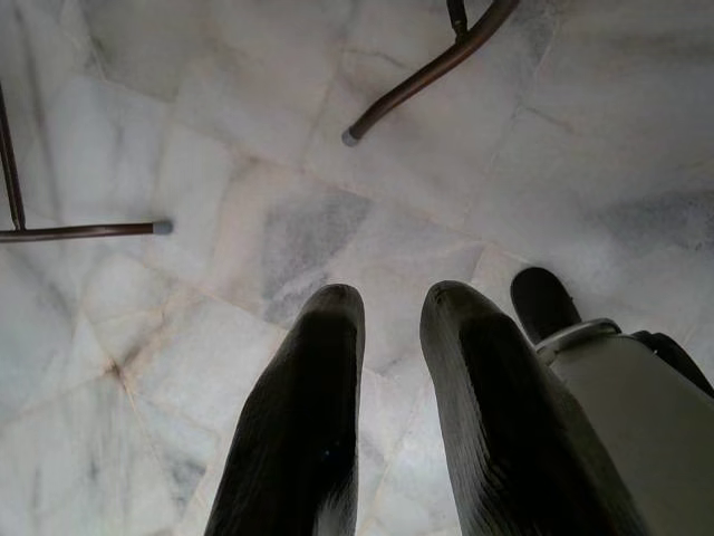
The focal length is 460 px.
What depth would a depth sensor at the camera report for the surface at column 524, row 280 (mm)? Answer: about 631 millimetres
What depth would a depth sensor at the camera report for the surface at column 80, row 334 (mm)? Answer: about 912 millimetres
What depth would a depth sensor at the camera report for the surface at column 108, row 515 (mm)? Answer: about 910 millimetres
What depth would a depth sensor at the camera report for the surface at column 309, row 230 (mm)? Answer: about 740 millimetres
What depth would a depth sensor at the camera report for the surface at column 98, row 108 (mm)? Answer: about 884 millimetres
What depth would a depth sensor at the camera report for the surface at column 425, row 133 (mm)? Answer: about 673 millimetres
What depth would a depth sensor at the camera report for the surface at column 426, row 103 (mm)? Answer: about 671 millimetres
